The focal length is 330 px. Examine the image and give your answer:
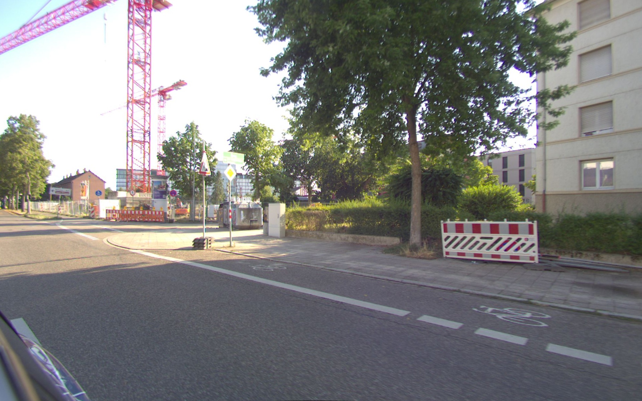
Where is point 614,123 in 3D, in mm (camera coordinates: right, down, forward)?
(15977, -3969, 17841)

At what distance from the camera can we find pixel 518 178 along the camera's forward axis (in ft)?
220

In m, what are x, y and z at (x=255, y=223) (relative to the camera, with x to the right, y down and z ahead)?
(-3.46, 1.33, 19.13)

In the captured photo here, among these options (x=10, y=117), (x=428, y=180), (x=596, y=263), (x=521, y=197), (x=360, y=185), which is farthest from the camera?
(x=10, y=117)

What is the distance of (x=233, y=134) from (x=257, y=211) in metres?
7.38

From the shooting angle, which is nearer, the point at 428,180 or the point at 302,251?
the point at 302,251

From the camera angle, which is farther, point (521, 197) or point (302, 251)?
point (521, 197)

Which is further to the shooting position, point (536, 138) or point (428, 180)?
point (428, 180)

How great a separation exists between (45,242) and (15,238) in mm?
3701

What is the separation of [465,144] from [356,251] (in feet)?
14.9

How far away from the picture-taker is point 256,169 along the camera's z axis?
24.5 m

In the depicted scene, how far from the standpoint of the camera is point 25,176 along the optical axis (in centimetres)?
5321

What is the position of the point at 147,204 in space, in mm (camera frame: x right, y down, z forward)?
(-18822, 582, 37218)

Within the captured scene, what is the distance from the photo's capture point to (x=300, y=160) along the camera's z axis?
1357 inches

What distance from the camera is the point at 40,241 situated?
1315 centimetres

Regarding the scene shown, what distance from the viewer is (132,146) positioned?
37.7m

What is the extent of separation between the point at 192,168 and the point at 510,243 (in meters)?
30.2

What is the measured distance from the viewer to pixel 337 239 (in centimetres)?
1280

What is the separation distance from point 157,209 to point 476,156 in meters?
28.8

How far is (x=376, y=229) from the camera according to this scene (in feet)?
38.8

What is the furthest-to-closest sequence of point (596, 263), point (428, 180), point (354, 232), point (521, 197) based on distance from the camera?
point (521, 197) → point (428, 180) → point (354, 232) → point (596, 263)

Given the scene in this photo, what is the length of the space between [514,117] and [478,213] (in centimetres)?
1582

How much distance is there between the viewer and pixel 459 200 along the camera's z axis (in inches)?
600
